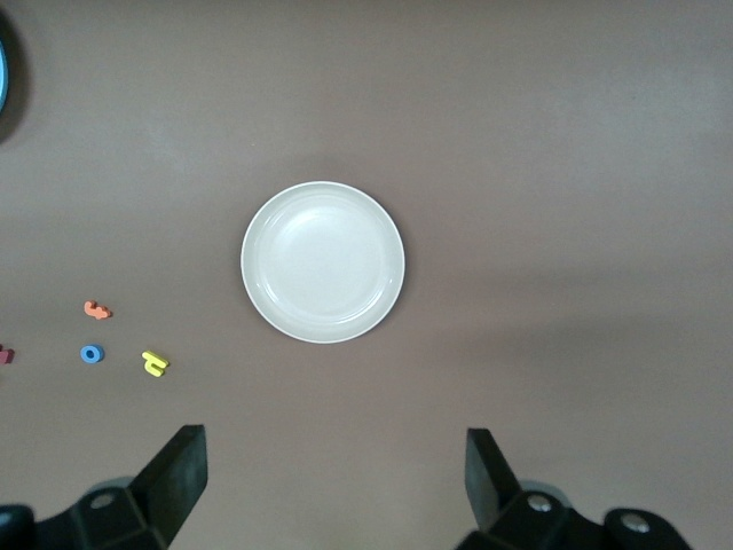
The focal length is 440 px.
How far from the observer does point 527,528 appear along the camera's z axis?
0.312ft

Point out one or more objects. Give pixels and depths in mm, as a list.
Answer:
- beige plate [323,261]: 556 mm

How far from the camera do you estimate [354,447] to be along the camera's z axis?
60.4 centimetres

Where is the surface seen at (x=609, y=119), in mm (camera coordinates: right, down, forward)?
(287, -187, 524)

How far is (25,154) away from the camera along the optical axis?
1.770 ft

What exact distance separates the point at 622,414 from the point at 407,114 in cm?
48.3

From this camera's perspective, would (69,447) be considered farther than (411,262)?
Yes

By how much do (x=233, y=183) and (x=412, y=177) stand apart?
221mm

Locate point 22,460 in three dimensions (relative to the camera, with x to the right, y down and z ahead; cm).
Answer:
(-48.5, 25.6, 61.4)

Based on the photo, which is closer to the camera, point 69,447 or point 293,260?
point 293,260

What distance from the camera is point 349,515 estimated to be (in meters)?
0.62

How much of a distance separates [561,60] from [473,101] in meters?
0.11

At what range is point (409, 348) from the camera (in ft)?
1.90

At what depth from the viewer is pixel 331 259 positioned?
1.822ft

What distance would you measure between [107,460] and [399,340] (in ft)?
1.45

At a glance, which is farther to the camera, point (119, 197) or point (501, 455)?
point (119, 197)

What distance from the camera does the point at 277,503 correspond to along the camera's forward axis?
24.46 inches

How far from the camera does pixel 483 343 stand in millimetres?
575
